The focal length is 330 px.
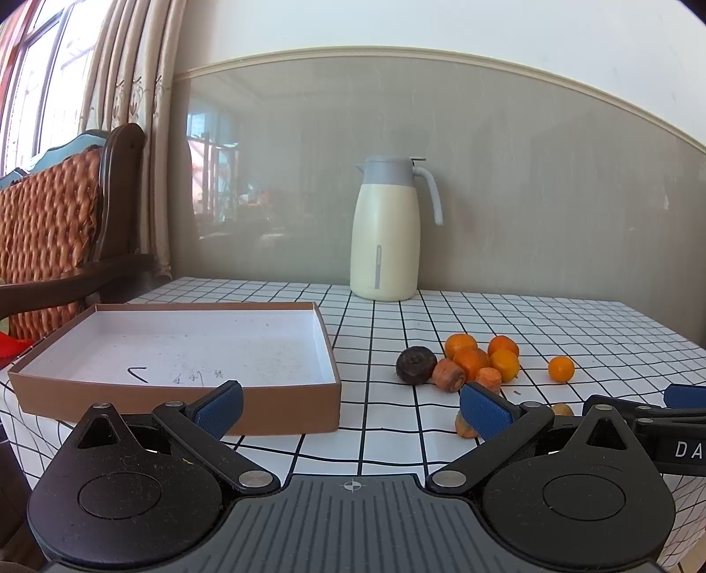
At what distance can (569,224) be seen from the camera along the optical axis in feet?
2.034

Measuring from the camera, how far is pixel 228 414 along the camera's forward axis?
4.39 inches

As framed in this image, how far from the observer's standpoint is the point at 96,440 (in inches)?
2.60

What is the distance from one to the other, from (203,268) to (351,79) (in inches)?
21.53

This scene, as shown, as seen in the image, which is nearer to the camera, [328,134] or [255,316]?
[255,316]

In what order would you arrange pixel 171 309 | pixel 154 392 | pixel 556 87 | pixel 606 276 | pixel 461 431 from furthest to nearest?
pixel 606 276 → pixel 556 87 → pixel 171 309 → pixel 461 431 → pixel 154 392

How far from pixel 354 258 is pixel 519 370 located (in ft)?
1.166

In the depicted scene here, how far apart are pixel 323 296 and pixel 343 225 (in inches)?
6.32

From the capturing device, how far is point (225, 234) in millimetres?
701

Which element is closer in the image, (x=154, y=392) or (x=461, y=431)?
(x=154, y=392)

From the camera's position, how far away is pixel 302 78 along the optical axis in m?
0.597

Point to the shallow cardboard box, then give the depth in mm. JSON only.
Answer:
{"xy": [185, 348], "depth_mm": 357}

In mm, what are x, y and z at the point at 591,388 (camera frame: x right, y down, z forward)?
(264, 94, 295)

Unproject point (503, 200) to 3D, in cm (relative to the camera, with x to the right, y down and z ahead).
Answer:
(31.0, -22.2, 62.6)

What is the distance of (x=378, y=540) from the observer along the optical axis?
4.5 centimetres

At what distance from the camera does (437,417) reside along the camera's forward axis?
268mm

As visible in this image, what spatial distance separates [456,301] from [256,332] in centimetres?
38.4

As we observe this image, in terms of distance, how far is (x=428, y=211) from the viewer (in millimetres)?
643
